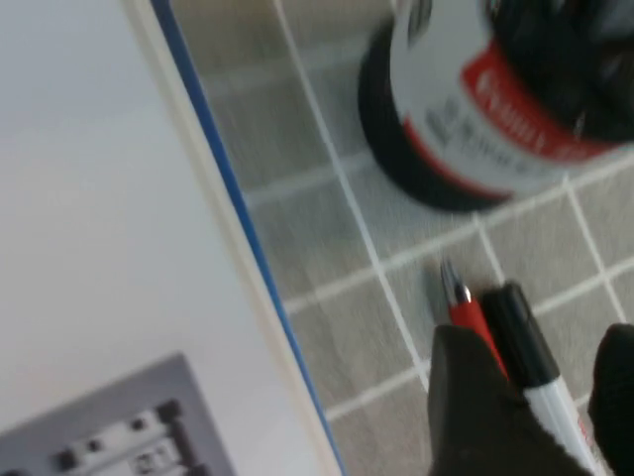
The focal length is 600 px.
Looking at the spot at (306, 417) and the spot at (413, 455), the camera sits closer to the spot at (306, 417).
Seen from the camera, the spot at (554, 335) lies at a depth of 25 centimetres.
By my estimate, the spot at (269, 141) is 23 centimetres from the camera.
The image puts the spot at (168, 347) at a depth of 16 centimetres.
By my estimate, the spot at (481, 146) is 19 centimetres from the camera.
